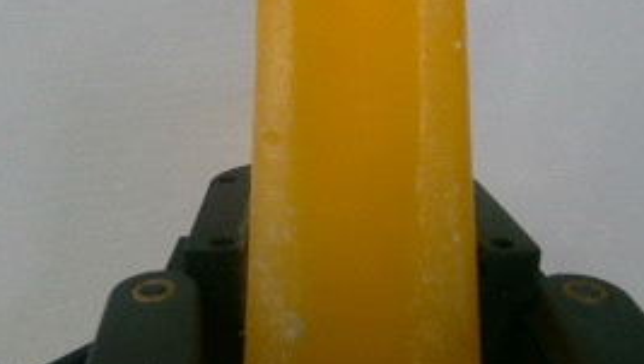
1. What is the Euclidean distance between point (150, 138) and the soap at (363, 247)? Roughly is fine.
84 mm
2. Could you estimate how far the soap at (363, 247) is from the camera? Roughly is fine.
73 mm
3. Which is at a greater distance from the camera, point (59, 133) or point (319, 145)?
point (59, 133)
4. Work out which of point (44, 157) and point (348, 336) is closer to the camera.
point (348, 336)
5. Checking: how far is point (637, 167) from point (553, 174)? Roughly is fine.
24 mm
